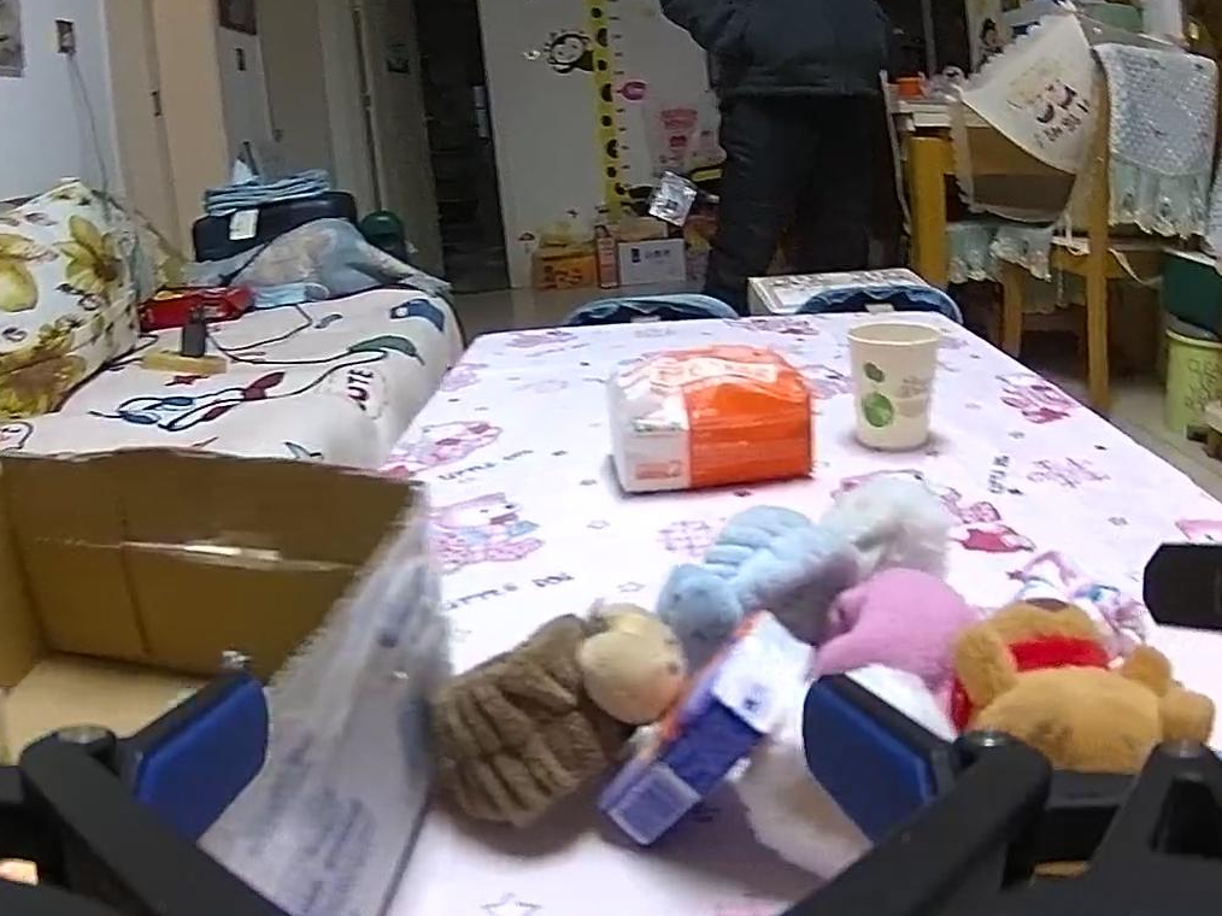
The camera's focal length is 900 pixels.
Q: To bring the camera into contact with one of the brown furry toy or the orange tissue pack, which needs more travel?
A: the orange tissue pack
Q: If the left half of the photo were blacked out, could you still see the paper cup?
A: yes
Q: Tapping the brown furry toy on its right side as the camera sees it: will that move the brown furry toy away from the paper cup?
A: yes
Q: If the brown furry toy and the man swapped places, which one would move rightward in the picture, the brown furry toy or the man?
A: the brown furry toy
